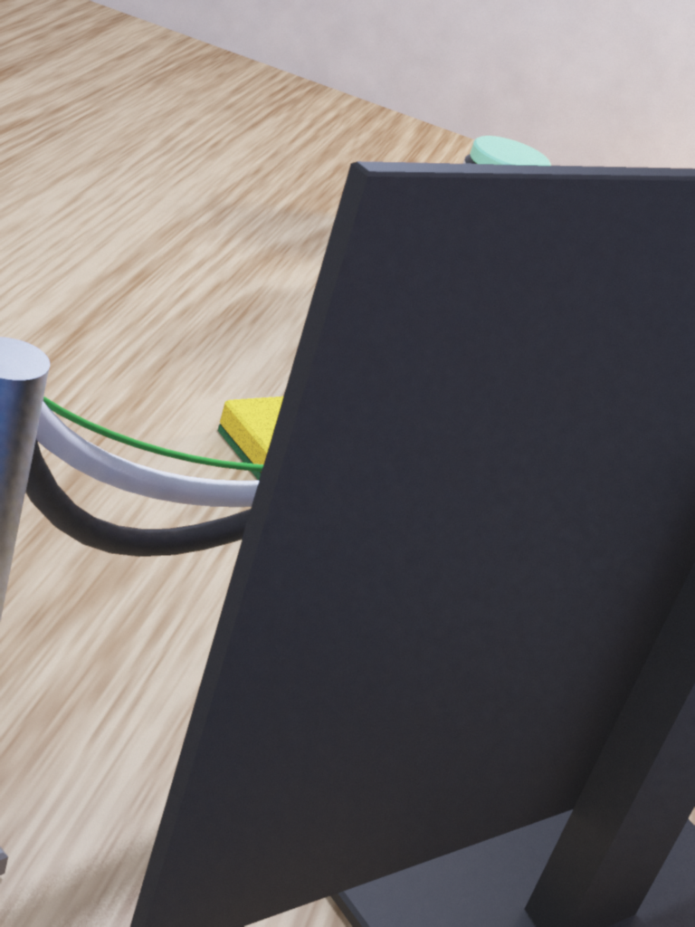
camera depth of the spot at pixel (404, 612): 50.1 centimetres
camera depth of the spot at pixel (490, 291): 42.9 centimetres
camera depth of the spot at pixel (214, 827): 51.2 centimetres
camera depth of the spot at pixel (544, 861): 73.4 centimetres
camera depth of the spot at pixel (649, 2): 162.6 centimetres
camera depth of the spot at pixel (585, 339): 46.9 centimetres
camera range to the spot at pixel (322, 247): 134.4 centimetres
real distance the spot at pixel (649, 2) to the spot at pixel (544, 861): 116.8 centimetres
